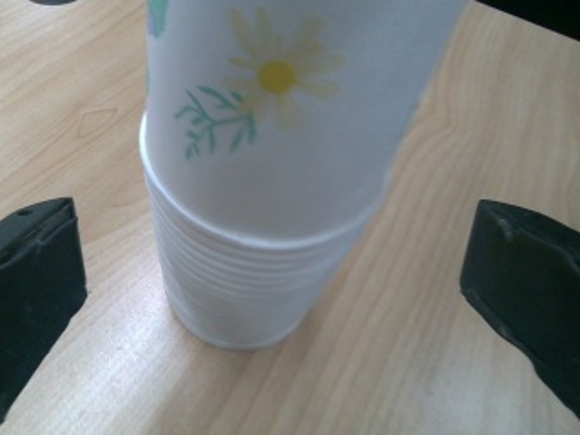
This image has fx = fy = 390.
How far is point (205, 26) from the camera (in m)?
0.061
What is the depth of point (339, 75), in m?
0.062
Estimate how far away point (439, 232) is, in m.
0.224
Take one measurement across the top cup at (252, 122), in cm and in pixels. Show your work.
Real size ≈ 5.6 cm
Edge pixels: (147, 122), (406, 122)
Size in pixels = 406 − 147 = 259 px
